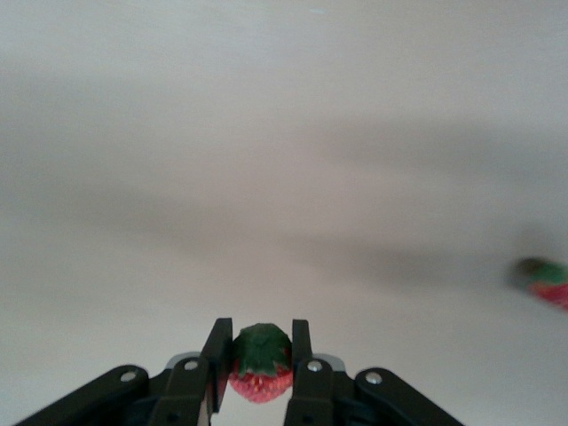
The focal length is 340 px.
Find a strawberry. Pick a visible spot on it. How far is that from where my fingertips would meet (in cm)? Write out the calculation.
Where the fingertips would meet: at (263, 339), depth ~ 16.4 cm
Strawberry: at (261, 374), depth ~ 14.2 cm
Ahead = object depth - fingertip depth = 14.2 - 16.4 = -2.2 cm
Right of the fingertips ~ 0.1 cm
Down from the fingertips ~ 0.7 cm
Straight-line distance = sqrt(ahead**2 + right**2 + down**2) = sqrt((-2.2)**2 + 0.1**2 + 0.7**2) = 2.3 cm
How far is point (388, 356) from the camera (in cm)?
33.8
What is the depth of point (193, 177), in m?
0.299
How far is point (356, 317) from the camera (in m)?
0.327
